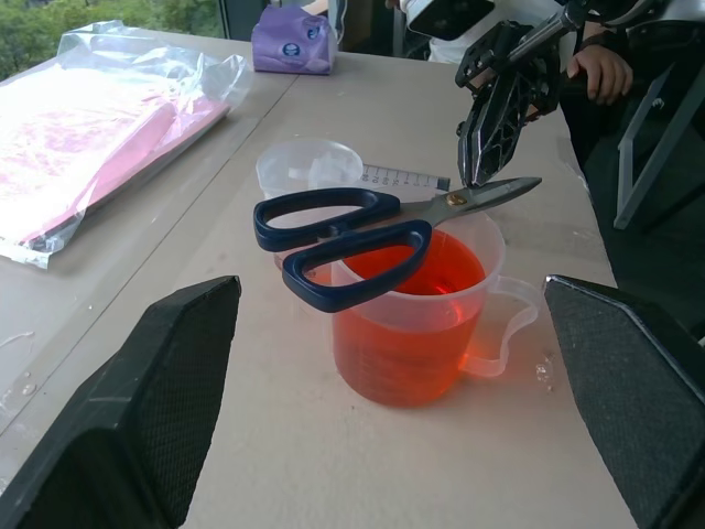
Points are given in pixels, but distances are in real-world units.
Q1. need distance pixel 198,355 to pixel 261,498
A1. Estimated: 17.8 centimetres.

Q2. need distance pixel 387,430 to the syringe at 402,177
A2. Estimated: 25.9 centimetres.

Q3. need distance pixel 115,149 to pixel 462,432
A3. Estimated: 38.4 centimetres.

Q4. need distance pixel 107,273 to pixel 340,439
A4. Estimated: 22.6 centimetres.

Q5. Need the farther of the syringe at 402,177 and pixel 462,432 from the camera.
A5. I think the syringe at 402,177.

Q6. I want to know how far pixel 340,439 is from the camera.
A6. About 24.2 centimetres from the camera.

